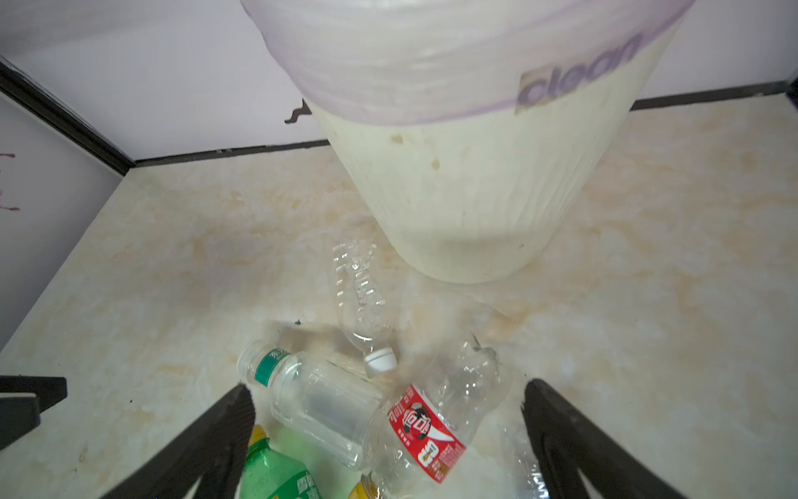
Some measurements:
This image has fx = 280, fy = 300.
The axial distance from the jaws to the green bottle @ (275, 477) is 2.4 in.
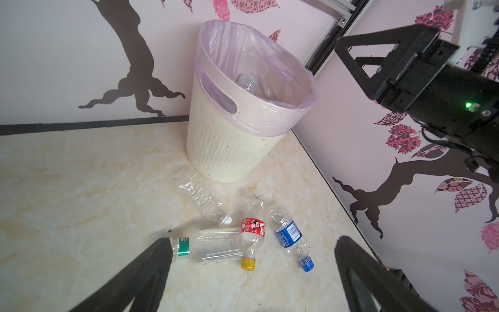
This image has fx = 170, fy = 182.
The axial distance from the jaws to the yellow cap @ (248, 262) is 6.7 in.
